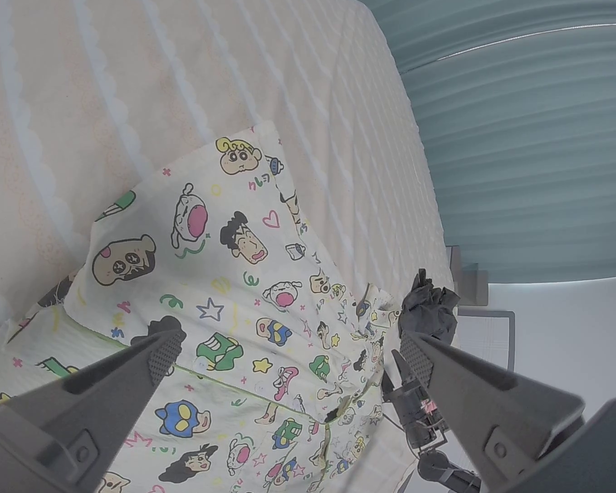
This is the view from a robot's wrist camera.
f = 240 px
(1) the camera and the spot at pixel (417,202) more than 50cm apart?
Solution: Yes.
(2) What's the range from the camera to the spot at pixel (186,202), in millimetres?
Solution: About 190mm.
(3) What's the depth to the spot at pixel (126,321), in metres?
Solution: About 0.147m.
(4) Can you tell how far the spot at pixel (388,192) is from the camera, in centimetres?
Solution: About 59.2cm.
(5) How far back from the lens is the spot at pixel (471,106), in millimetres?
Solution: About 988mm.
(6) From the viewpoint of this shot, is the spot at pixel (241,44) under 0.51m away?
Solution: Yes.
